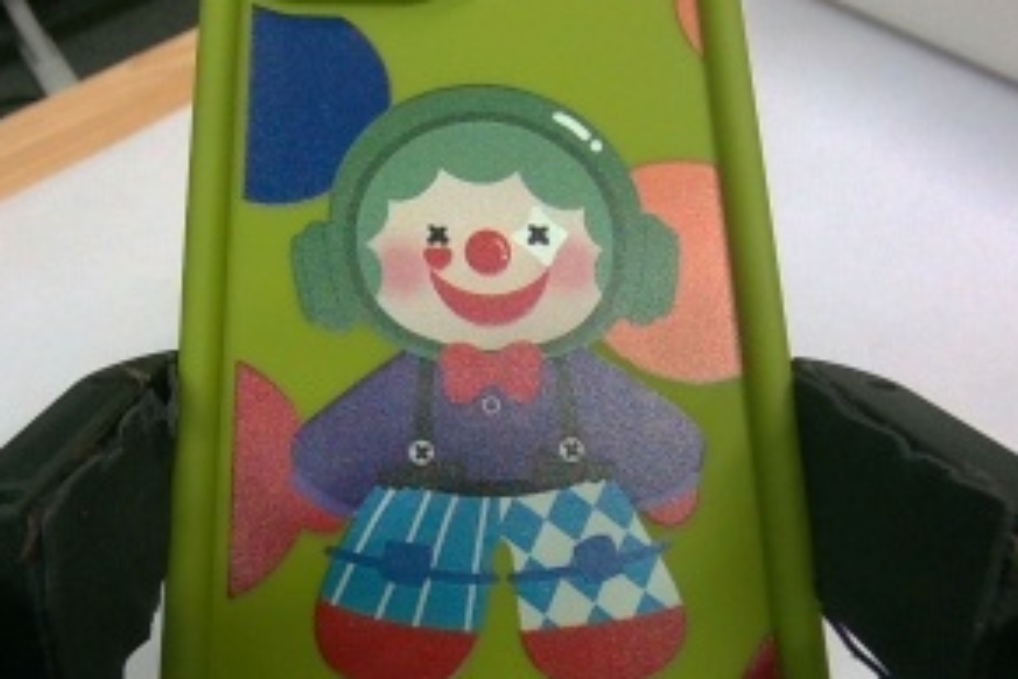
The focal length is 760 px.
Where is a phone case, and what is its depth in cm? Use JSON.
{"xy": [495, 607], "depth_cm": 8.2}
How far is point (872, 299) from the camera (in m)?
0.249
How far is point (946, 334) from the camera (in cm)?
23.8
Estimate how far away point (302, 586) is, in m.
0.081
